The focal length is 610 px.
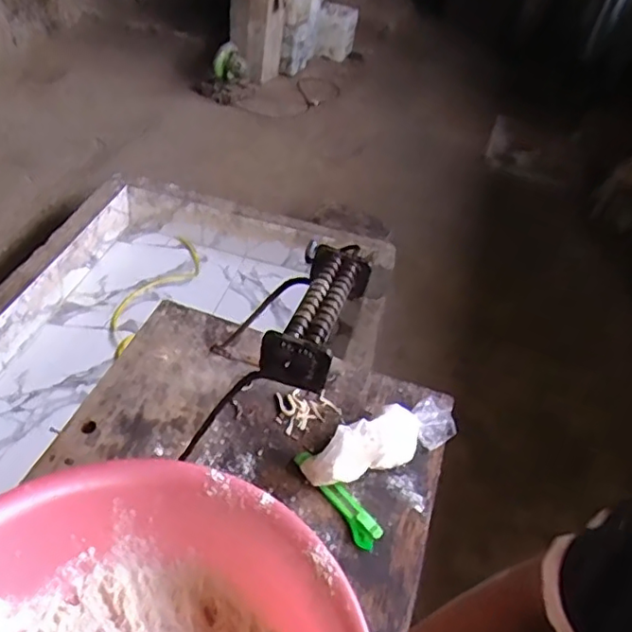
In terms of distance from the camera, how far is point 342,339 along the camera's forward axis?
208.9 cm

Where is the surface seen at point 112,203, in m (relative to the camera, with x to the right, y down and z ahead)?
(-0.755, -0.415, 2.249)

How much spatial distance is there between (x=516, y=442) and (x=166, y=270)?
1.39 m

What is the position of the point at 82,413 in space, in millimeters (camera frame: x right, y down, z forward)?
(-306, 128, 796)

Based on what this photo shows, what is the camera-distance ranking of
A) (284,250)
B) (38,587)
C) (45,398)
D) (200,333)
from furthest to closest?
(284,250) → (45,398) → (200,333) → (38,587)

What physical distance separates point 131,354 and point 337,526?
377 millimetres

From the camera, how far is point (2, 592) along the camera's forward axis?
57.9 cm

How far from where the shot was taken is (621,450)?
174.7cm

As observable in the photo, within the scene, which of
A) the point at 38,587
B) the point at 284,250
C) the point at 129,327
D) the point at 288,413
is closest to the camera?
the point at 38,587

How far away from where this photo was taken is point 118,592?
0.63 meters

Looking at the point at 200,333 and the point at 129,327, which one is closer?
the point at 200,333

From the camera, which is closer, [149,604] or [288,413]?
[149,604]

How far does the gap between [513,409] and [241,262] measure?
3.736ft

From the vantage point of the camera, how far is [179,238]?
2.41 metres

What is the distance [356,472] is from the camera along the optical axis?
0.74 m

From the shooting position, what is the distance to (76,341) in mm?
1986

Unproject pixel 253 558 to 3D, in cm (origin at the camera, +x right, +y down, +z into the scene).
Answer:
(-6.3, 24.4, 61.2)

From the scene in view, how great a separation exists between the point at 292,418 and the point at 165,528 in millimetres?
244

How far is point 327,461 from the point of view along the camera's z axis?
71.1 centimetres

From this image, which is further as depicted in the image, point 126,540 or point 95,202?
point 95,202

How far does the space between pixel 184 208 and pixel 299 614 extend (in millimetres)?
1937

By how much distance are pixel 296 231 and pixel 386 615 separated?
172.7cm

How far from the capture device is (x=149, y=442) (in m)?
0.78
